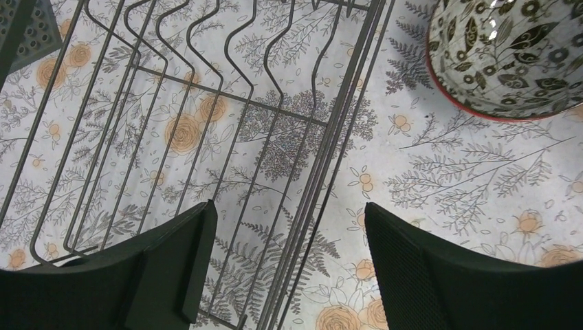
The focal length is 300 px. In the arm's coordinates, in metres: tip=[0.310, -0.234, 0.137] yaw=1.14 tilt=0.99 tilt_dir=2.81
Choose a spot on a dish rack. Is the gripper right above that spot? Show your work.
Dish rack: at (251, 94)
Spot straight below the gripper: (308, 202)
Gap right in the image: about -0.058 m
Gap up in the image: about 0.107 m
Image right, in the arm's axes = (cos(yaw), sin(yaw)) = (cos(1.14), sin(1.14)) = (0.418, 0.909)
Image up, in the arm's axes = (-sin(yaw), cos(yaw)) = (-0.909, 0.418)
Move = gap right * image right + gap up * image up = -0.058 * (0.418, 0.909) + 0.107 * (-0.909, 0.418) = (-0.122, -0.008) m
Target = tip + move = (0.310, -0.234) + (-0.122, -0.008) = (0.188, -0.242) m
Distance to move = sqrt((-0.122)^2 + (-0.008)^2) = 0.122 m
Lined up (within 0.02 m)? 0.122 >= 0.02, so no
